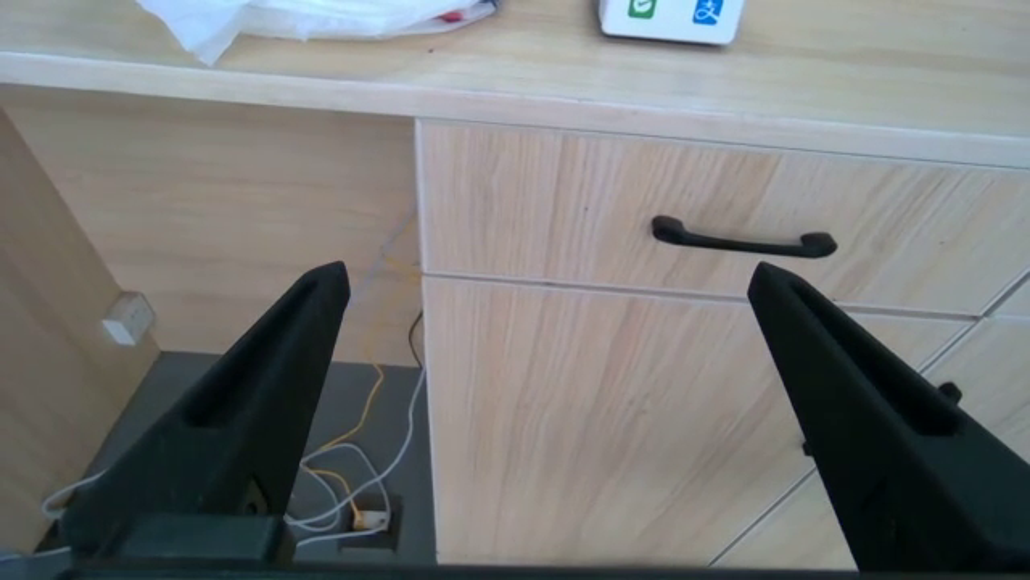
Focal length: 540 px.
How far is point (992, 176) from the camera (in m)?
0.33
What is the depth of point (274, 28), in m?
0.30
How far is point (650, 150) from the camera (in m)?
0.32
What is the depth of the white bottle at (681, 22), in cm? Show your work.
Physical size ~ 9.3 cm
Opposite edges: (601, 22), (737, 22)
Apparent size = 737 - 601 = 136 px
Depth = focal length * physical size / apparent size = 540 * 9.3 / 136 = 36.9 cm
